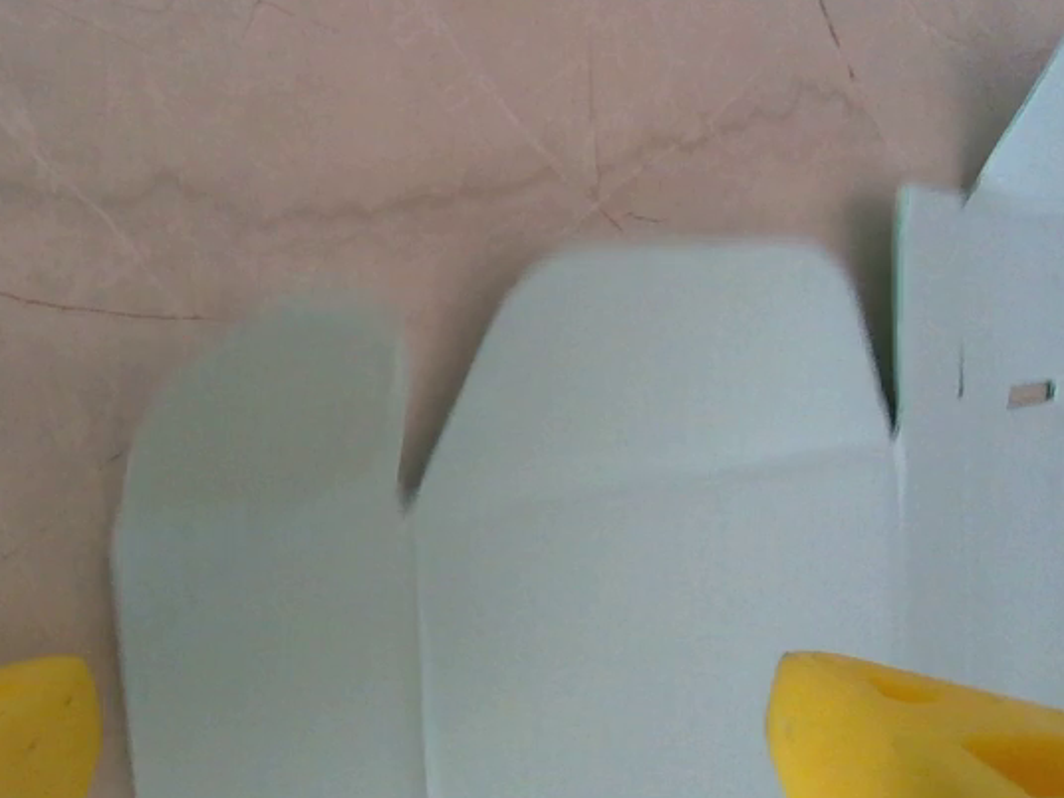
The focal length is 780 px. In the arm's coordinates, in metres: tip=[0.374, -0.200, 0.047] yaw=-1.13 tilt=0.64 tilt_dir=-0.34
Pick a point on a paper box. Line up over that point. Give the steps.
Paper box: pixel (636, 576)
Going straight down, the gripper lands at: (348, 634)
Error right in the image: about 0.055 m
Error up in the image: about 0.003 m
Image right, in the arm's axes = (cos(yaw), sin(yaw)) = (cos(-1.13), sin(-1.13)) = (0.427, -0.904)
Image up, in the arm's axes = (-sin(yaw), cos(yaw)) = (0.904, 0.427)
Move = error right * image right + error up * image up = 0.055 * (0.427, -0.904) + 0.003 * (0.904, 0.427) = (0.026, -0.048) m
New position = tip + move = (0.374, -0.200) + (0.026, -0.048) = (0.400, -0.248) m
Distance to move = sqrt(0.026^2 + (-0.048)^2) = 0.055 m
Already lined up (within 0.02 m)? 0.055 >= 0.02, so no
